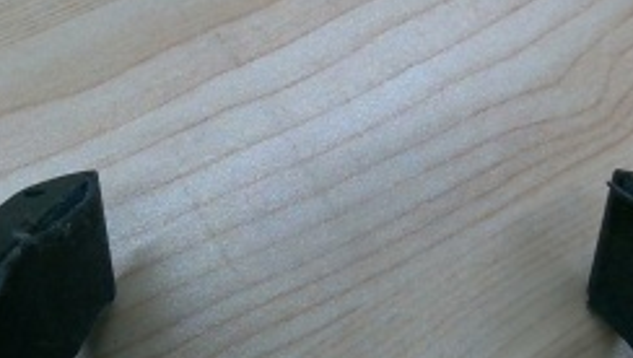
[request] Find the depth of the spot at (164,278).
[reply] 9.9 centimetres
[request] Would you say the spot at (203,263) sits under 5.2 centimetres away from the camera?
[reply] no
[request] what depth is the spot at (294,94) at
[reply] 11.7 centimetres
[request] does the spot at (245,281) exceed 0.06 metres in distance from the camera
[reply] yes
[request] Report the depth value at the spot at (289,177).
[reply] 10.8 centimetres
